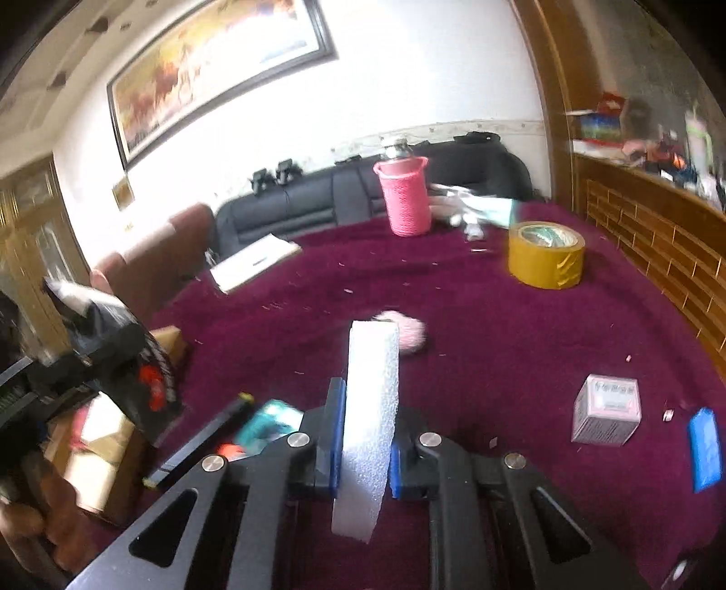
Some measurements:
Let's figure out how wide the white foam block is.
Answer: 0.6 inches.
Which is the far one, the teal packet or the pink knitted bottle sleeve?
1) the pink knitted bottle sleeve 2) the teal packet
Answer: 1)
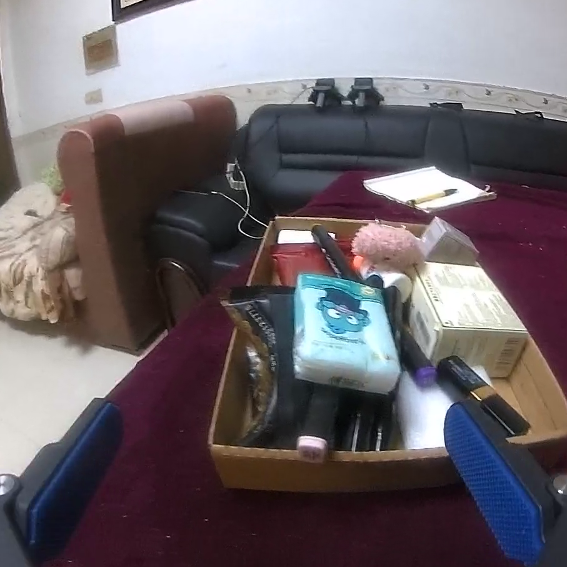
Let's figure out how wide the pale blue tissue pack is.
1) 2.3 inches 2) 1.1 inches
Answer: 1)
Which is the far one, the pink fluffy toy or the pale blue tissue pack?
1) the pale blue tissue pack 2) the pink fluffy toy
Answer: 2)
